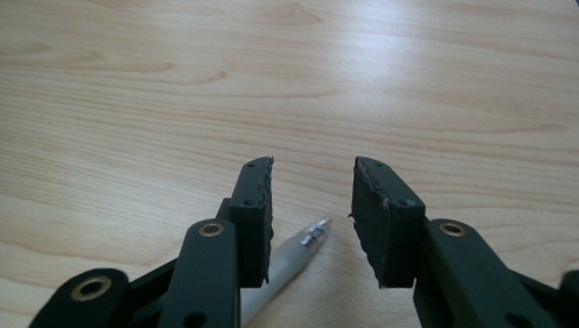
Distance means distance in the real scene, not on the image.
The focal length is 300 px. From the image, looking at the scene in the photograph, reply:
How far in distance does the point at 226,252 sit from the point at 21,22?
245mm

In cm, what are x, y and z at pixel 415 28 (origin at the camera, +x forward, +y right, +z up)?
(19.3, 8.3, 8.9)

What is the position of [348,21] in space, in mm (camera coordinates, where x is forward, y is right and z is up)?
(197, 40, 95)

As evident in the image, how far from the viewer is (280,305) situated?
0.359 feet

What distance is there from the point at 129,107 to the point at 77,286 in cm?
12.7

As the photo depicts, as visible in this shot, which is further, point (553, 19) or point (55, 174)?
point (553, 19)

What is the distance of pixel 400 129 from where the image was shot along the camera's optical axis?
0.495 ft

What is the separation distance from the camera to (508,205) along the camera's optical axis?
0.129 m

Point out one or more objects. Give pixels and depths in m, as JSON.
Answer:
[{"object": "pen", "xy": [291, 264], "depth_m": 0.111}, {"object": "table", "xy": [138, 89], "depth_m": 0.166}]

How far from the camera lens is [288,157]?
142 mm

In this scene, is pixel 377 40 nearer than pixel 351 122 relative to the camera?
No

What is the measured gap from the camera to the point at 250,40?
188 millimetres

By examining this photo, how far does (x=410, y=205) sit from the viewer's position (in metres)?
0.071

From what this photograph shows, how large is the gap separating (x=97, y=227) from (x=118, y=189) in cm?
1.8

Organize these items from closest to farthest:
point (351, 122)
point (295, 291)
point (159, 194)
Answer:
point (295, 291) → point (159, 194) → point (351, 122)

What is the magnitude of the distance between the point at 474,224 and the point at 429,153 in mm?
37

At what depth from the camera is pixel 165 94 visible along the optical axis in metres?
0.164

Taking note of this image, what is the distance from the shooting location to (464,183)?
13.4 centimetres
